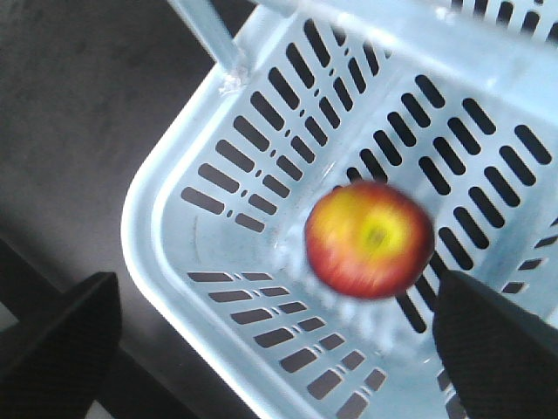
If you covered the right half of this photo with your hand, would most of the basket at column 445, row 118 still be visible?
No.
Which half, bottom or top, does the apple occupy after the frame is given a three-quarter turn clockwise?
Top.
